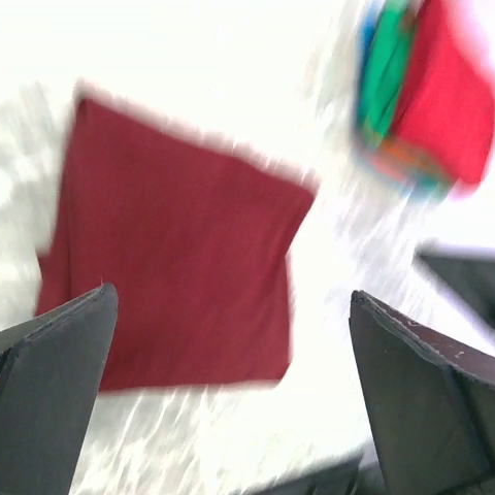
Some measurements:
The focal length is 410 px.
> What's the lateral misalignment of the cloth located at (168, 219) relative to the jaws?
6.3 centimetres to the left
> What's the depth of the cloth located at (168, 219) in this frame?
33.8 centimetres
